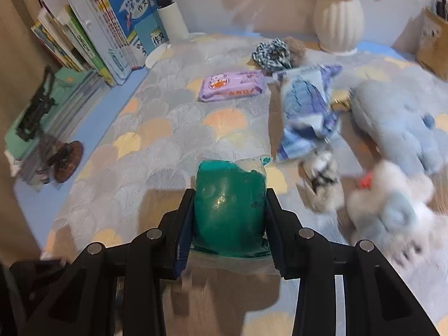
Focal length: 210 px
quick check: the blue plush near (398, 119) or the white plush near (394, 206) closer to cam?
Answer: white plush
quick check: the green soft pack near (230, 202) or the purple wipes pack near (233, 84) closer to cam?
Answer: green soft pack
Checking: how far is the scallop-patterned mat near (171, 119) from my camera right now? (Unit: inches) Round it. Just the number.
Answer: 11
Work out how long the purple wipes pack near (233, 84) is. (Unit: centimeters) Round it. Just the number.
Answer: 9
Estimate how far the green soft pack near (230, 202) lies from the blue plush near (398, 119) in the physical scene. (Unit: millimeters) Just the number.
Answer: 172
